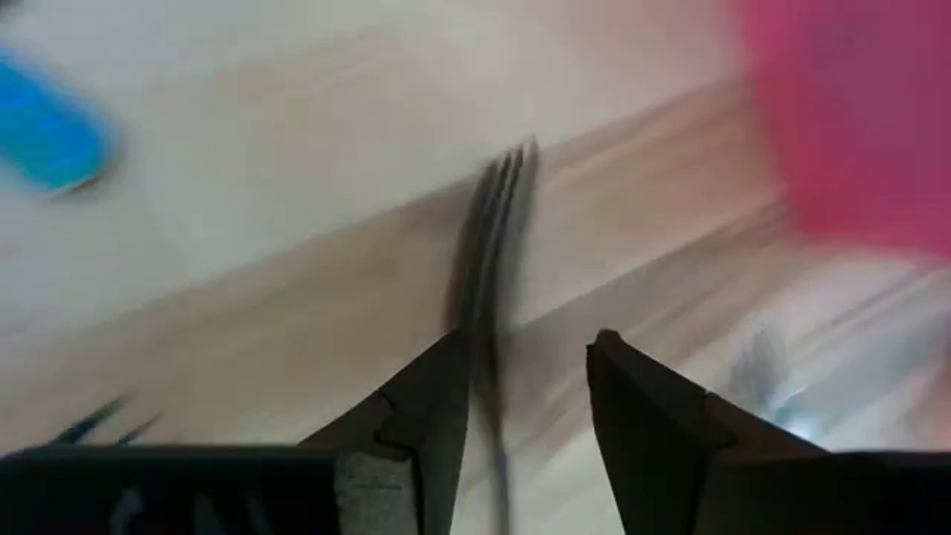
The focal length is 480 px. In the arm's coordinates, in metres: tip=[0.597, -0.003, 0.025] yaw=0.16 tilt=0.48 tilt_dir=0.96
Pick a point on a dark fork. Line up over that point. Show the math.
Dark fork: pixel (491, 223)
Going straight down, the gripper lands at: (503, 341)
Error right in the image: about -0.003 m
Error up in the image: about 0.030 m
Image right, in the arm's axes = (cos(yaw), sin(yaw)) = (cos(0.16), sin(0.16)) = (0.987, 0.159)
Image up, in the arm's axes = (-sin(yaw), cos(yaw)) = (-0.159, 0.987)
Move = error right * image right + error up * image up = -0.003 * (0.987, 0.159) + 0.030 * (-0.159, 0.987) = (-0.008, 0.029) m
Goal = tip + move = (0.597, -0.003) + (-0.008, 0.029) = (0.589, 0.026) m
Length of the move = sqrt((-0.008)^2 + 0.029^2) = 0.030 m
Already lined up (within 0.02 m)? 0.030 >= 0.02, so no
